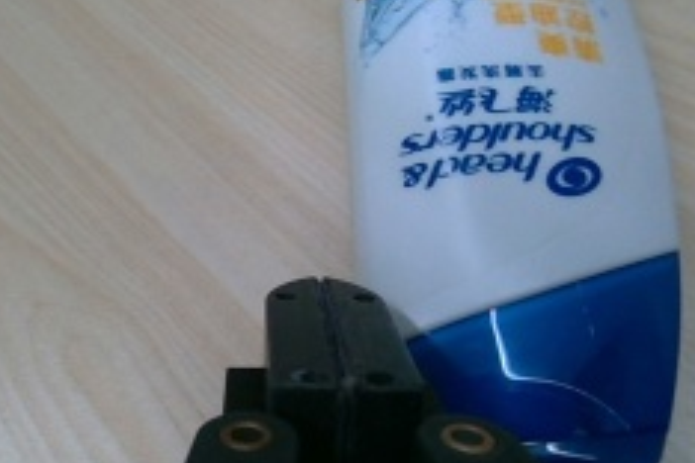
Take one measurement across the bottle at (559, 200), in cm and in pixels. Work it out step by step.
Physical size ≈ 5.8 cm
Edge pixels: (354, 211), (671, 195)
Size in pixels = √((671 - 354)² + (211 - 195)²) = 317 px
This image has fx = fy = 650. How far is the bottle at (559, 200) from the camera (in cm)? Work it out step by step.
Depth = focal length × physical size / size in pixels = 650 × 5.8 / 317 = 11.9 cm
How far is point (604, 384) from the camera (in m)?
0.106
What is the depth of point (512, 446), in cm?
6.8
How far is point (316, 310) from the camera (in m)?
0.094
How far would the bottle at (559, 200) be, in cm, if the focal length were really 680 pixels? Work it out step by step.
Depth = focal length × physical size / size in pixels = 680 × 5.8 / 317 = 12.4 cm
